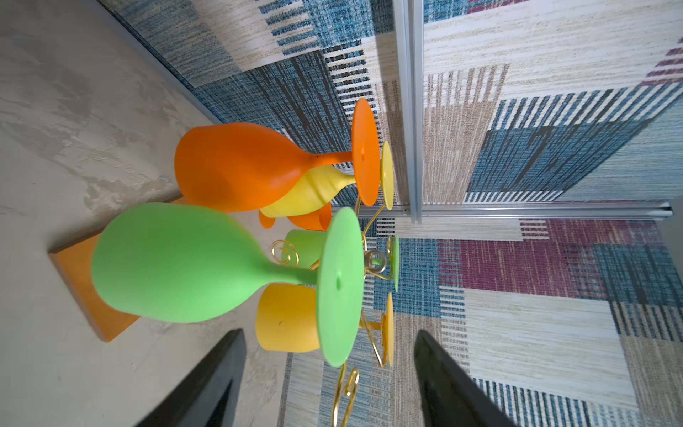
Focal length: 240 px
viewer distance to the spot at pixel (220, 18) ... 33 cm
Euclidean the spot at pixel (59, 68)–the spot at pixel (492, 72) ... 55 cm
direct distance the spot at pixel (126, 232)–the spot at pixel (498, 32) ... 43 cm
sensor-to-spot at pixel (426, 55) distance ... 34 cm
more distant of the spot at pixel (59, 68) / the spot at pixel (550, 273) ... the spot at pixel (550, 273)
